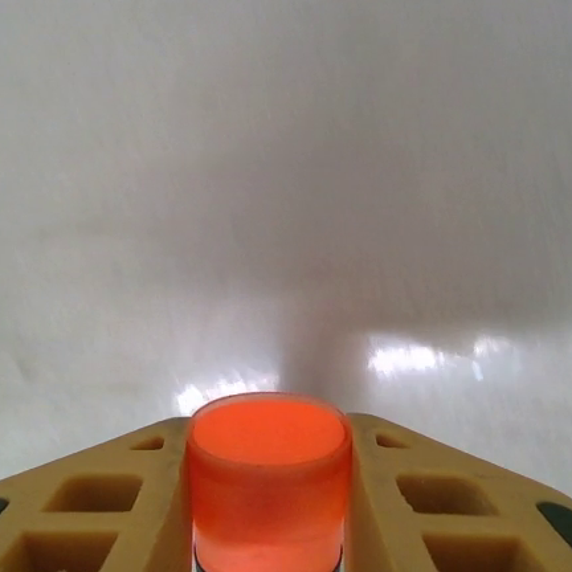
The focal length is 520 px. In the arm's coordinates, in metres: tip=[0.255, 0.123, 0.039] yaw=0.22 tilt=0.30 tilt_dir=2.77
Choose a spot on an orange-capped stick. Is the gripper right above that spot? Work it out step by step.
Orange-capped stick: pixel (269, 476)
Going straight down, the gripper lands at: (272, 441)
Error right in the image ≈ 0.005 m
Error up in the image ≈ 0.008 m, ignoring height (the point only appears below the landing spot because of the viewpoint)
Image right, in the arm's axes = (cos(yaw), sin(yaw)) = (cos(0.22), sin(0.22)) = (0.976, 0.218)
Image up, in the arm's axes = (-sin(yaw), cos(yaw)) = (-0.218, 0.976)
Move = error right × image right + error up × image up = 0.005 × (0.976, 0.218) + 0.008 × (-0.218, 0.976) = (0.003, 0.009) m
Goal = tip + move = (0.255, 0.123) + (0.003, 0.009) = (0.258, 0.132) m
Length of the move = √(0.003² + 0.009²) = 0.009 m
Lined up (within 0.02 m)? 0.009 < 0.02, so yes
